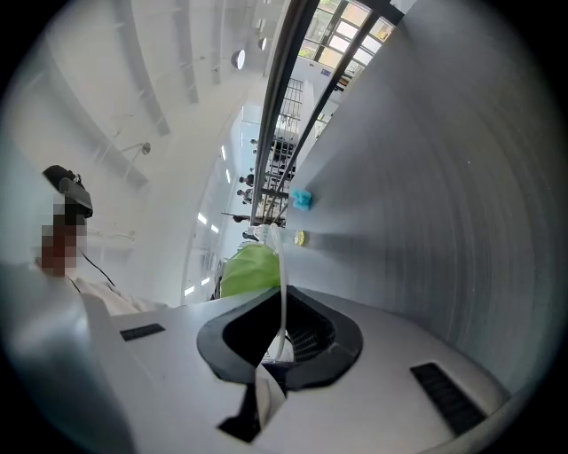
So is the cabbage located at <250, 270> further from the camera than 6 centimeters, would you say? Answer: Yes.
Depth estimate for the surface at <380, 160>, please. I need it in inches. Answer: Around 7.8 inches.
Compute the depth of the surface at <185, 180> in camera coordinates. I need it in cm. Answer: Around 234.9 centimeters.
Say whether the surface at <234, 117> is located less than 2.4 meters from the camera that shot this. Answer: No.
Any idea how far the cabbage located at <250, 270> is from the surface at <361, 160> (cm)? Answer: Around 29.3 centimeters.
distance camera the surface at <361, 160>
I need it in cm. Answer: Around 24.7 centimeters.
